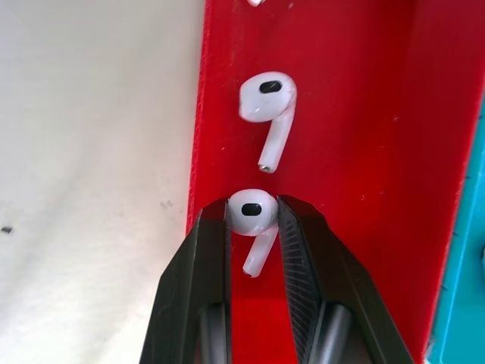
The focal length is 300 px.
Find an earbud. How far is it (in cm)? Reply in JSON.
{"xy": [268, 94], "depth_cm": 9.9}
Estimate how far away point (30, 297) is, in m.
0.11
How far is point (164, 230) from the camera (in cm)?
11.6
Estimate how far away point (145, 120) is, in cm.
11.3
